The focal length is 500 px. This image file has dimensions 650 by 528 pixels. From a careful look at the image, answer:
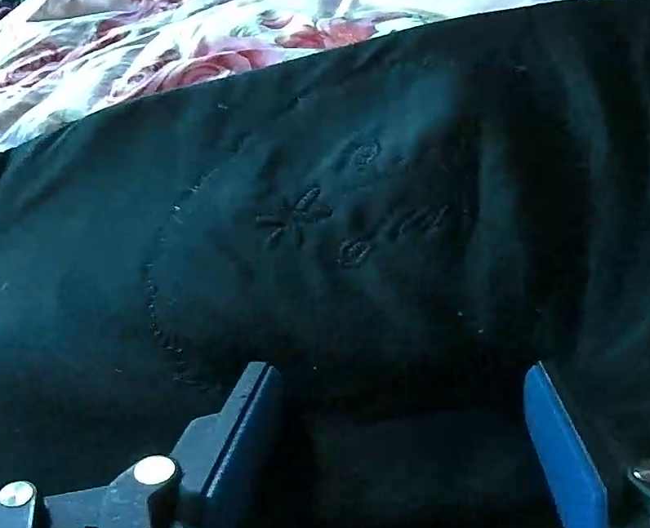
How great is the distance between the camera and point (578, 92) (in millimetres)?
133

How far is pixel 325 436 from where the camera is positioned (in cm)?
11.5

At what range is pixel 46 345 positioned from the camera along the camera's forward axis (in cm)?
15.0

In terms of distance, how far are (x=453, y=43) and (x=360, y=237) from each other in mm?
85

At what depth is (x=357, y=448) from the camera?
0.361 ft

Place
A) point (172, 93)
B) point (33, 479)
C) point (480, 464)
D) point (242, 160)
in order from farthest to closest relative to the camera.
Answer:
point (172, 93) → point (242, 160) → point (33, 479) → point (480, 464)

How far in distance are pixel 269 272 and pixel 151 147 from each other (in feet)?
0.321

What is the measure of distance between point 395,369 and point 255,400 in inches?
1.33

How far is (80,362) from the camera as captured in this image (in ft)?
0.467

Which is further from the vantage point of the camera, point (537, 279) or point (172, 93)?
point (172, 93)

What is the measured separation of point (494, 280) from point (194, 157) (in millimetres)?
122

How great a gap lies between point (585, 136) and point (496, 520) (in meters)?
0.105

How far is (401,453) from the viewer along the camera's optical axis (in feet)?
0.346

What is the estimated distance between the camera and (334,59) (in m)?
0.185

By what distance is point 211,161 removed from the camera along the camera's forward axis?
0.179 m

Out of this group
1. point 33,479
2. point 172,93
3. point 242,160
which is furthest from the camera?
point 172,93

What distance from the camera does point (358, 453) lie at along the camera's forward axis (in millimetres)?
109

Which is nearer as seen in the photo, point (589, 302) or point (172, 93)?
point (589, 302)

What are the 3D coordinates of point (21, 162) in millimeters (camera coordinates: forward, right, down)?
(248, -178, -54)

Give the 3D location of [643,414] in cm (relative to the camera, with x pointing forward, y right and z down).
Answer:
(8.6, 6.5, 3.3)

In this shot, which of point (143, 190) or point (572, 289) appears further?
point (143, 190)

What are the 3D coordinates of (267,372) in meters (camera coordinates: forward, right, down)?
(0.113, -0.014, 0.025)

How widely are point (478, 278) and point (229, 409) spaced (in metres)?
0.065
